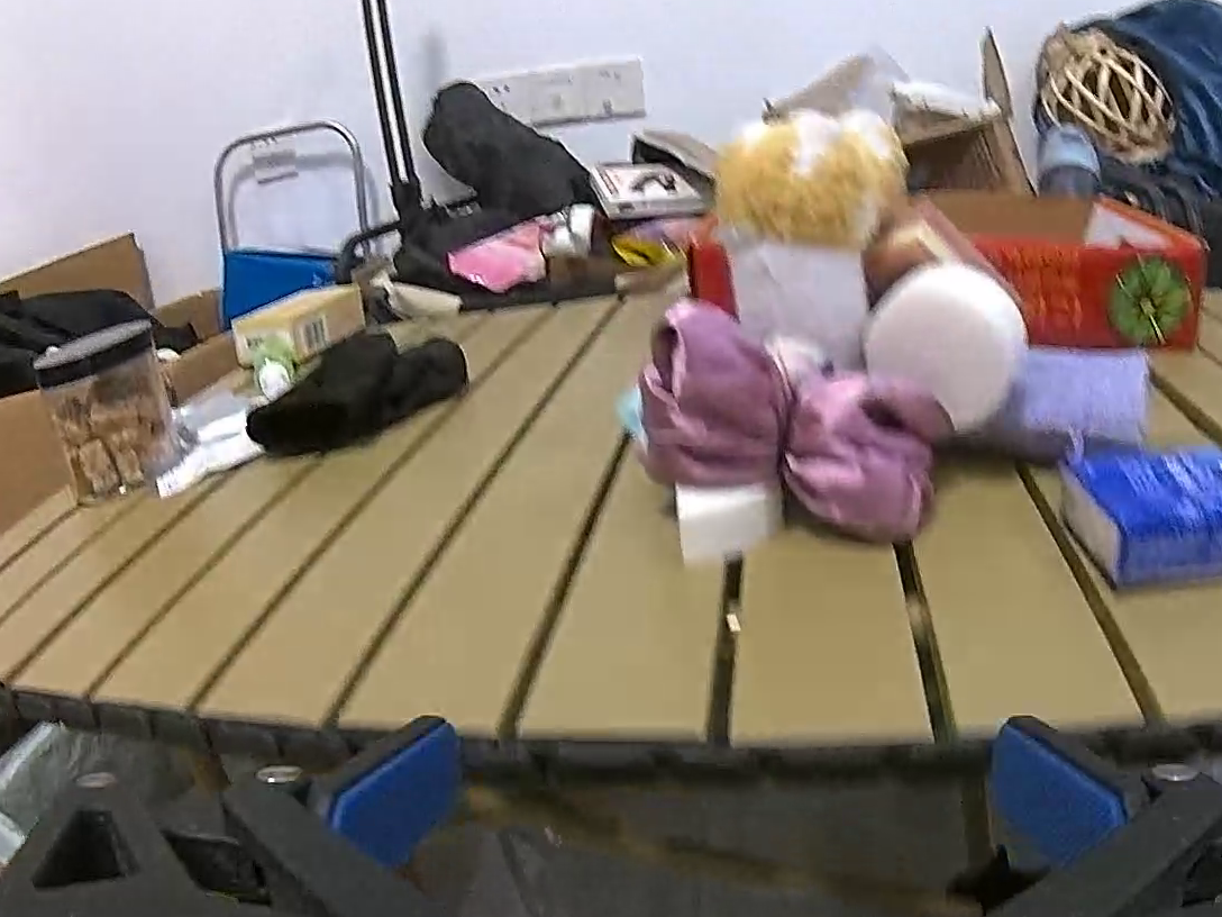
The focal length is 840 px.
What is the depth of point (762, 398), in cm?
28.3
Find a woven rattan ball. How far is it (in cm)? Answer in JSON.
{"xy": [1100, 87], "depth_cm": 95.0}
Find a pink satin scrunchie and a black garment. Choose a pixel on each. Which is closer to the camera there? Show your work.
Pink satin scrunchie: pixel (725, 417), depth ≈ 28.2 cm
Black garment: pixel (363, 386), depth ≈ 44.2 cm
Comparison: 28.2 < 44.2
Closer: pink satin scrunchie
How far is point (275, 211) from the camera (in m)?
1.23
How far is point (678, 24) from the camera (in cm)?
109.4
